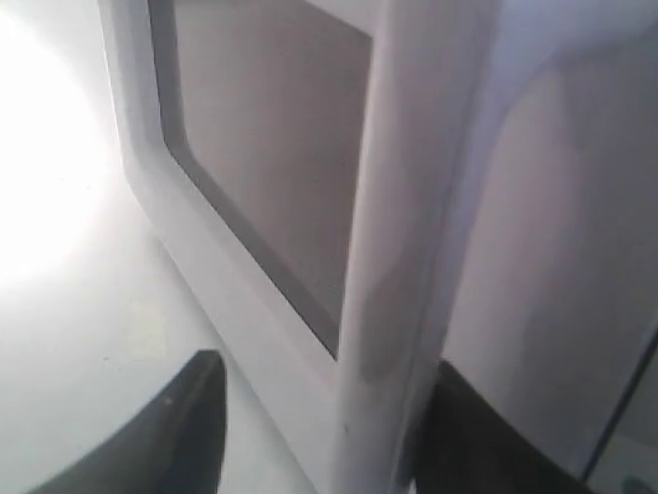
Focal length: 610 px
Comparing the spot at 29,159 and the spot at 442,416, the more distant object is the spot at 29,159.
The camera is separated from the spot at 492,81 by 0.073 m.
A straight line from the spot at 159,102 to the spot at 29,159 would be 0.176 m long.
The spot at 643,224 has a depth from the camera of 0.081 m.
